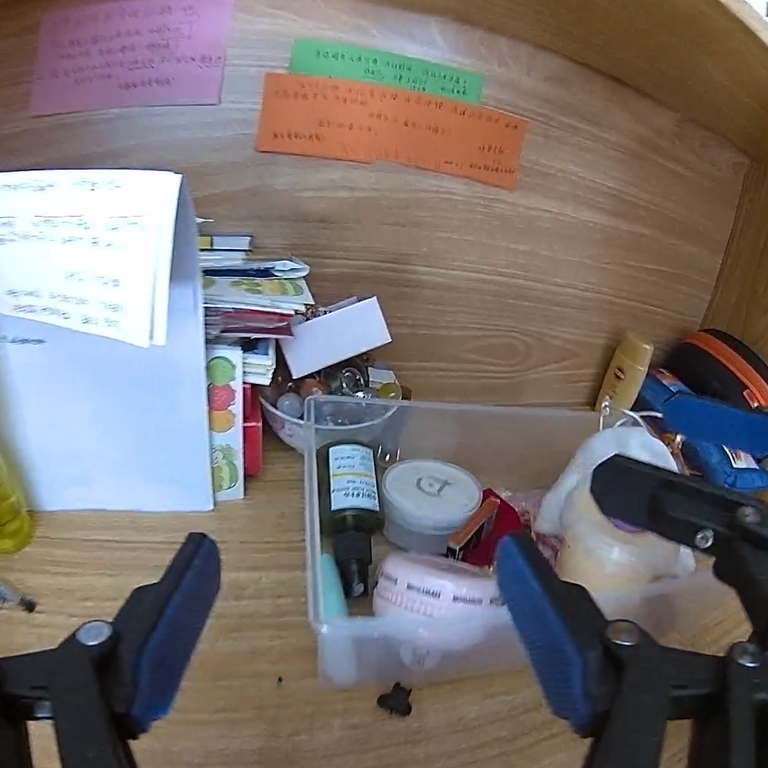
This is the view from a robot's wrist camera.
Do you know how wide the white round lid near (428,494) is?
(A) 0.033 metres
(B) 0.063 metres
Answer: (B)
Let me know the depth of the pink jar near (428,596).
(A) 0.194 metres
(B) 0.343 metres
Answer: (A)
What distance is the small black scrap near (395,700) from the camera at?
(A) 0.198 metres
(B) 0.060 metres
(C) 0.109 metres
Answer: (A)
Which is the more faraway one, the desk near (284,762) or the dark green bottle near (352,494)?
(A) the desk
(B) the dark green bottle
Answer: (B)
